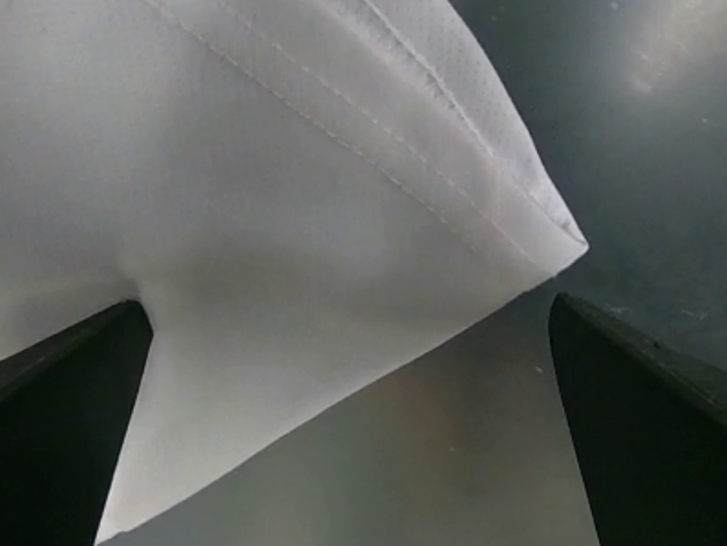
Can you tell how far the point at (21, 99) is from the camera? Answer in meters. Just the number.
0.117
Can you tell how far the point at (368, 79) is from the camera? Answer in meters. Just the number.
0.120
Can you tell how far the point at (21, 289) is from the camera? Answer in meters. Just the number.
0.139
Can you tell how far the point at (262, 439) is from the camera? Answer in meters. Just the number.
0.176
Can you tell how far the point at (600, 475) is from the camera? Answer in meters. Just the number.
0.124
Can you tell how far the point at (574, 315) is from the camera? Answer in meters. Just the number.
0.135
